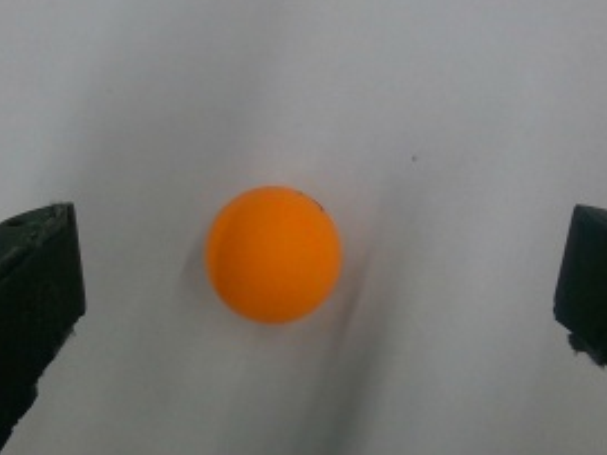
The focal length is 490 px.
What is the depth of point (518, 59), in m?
0.167
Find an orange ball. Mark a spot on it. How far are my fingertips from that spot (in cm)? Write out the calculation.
Where the fingertips would meet: pixel (316, 220), depth ~ 11.4 cm
Orange ball: pixel (274, 254), depth ~ 13.4 cm
Ahead = object depth - fingertip depth = 13.4 - 11.4 = 2.0 cm
Right of the fingertips ~ -1.0 cm
Down from the fingertips ~ 1.1 cm
Straight-line distance = sqrt(ahead**2 + right**2 + down**2) = sqrt(2.0**2 + (-1.0)**2 + 1.1**2) = 2.5 cm
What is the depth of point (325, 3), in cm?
18.4
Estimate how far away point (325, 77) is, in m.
0.179
